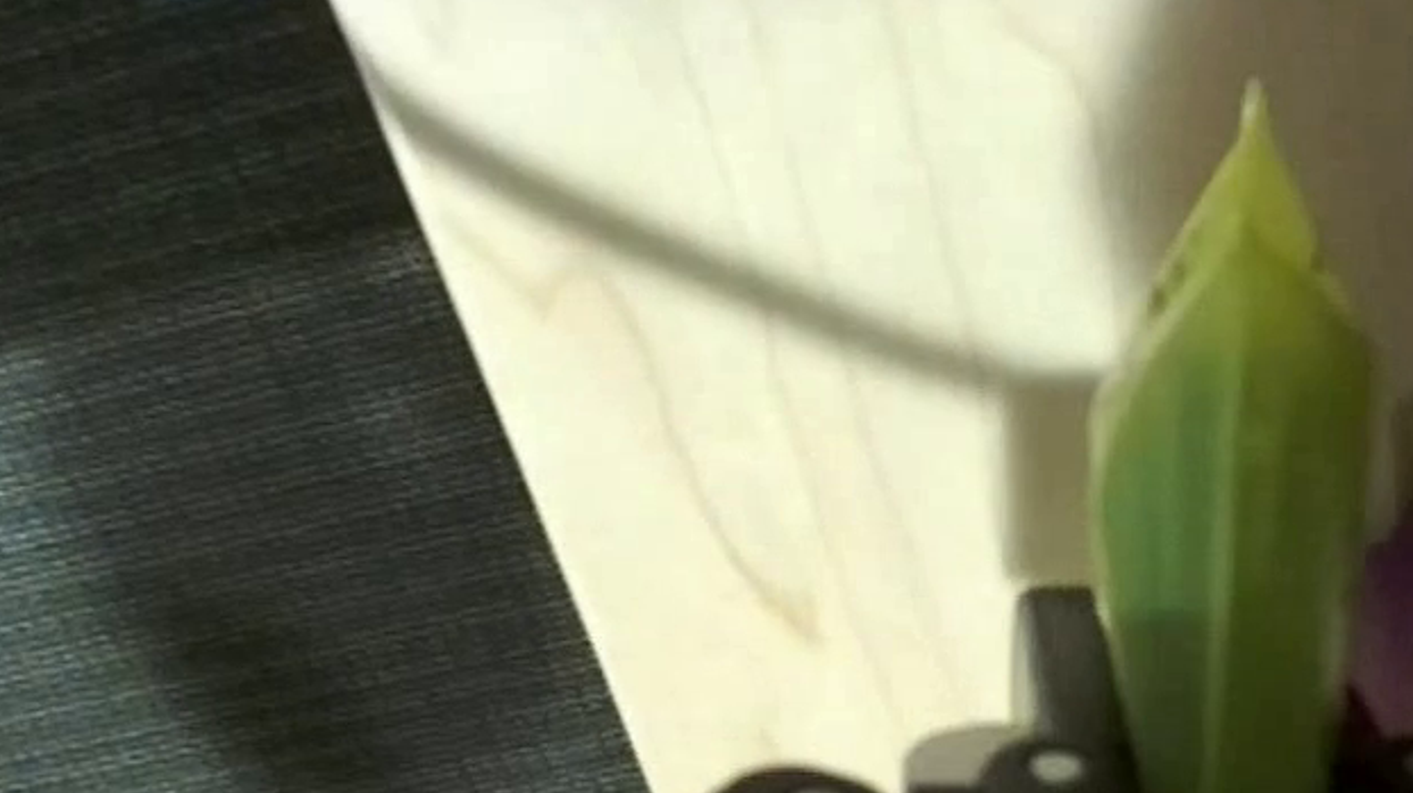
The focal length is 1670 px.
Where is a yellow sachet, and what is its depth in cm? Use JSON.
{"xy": [1232, 496], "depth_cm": 12.8}
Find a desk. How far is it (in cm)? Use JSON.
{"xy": [809, 496], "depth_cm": 20.3}
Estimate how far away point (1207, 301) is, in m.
0.13
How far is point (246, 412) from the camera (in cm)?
106.3
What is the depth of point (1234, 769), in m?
0.13
